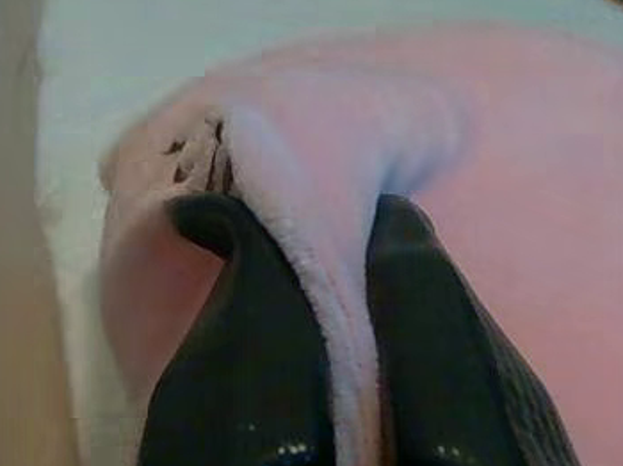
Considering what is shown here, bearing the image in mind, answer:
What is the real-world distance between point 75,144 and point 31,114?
65 mm

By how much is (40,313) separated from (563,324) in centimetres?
34.9

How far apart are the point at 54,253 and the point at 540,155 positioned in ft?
1.242

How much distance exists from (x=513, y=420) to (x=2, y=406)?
315 mm

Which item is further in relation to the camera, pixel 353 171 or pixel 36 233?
pixel 36 233

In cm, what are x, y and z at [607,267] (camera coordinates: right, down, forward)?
(4.8, 0.5, 12.3)

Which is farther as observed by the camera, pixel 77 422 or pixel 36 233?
pixel 36 233

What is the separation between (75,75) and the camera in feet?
2.251

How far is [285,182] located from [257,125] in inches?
0.62

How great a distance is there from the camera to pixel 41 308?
0.408 metres

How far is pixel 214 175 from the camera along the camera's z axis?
3.61 inches

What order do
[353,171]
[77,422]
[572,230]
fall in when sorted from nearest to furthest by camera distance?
[353,171] < [572,230] < [77,422]

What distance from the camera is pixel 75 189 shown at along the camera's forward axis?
51.7 centimetres

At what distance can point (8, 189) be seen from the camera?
0.482m

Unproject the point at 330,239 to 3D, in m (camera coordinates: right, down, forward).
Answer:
(0.002, 0.001, 0.075)

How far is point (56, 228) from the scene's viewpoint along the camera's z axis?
47.7 centimetres

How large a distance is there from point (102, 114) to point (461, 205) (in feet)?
1.804

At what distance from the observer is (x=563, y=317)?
0.111 m

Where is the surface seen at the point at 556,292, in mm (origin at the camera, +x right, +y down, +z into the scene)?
(37, 9, 115)

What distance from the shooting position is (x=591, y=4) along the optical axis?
1.004 m

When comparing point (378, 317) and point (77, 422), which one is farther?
point (77, 422)

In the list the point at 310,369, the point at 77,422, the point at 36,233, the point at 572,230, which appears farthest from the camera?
the point at 36,233

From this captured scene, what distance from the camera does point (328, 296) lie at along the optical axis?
68 mm
